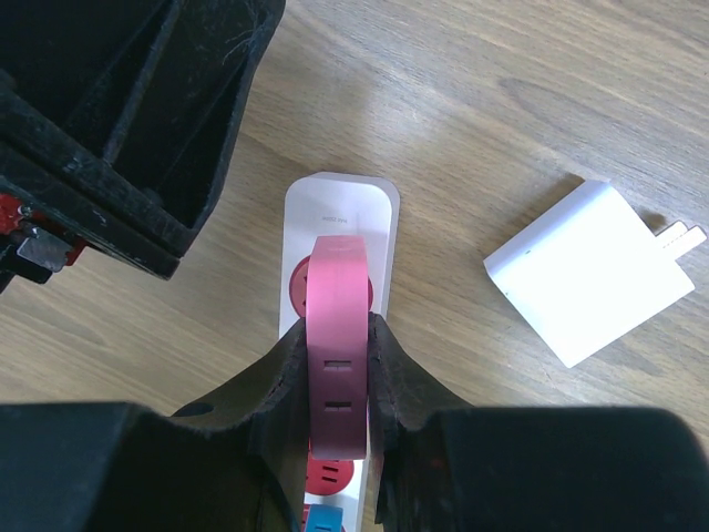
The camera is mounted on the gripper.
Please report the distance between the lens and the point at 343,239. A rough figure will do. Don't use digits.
Fourteen centimetres.

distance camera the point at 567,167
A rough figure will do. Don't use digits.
Nineteen centimetres.

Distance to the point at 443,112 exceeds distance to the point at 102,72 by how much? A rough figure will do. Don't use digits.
Eleven centimetres.

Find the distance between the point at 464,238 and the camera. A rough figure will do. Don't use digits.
Twenty centimetres.

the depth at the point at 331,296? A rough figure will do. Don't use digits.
Twelve centimetres.

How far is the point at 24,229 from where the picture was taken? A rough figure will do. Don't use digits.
Nine centimetres.

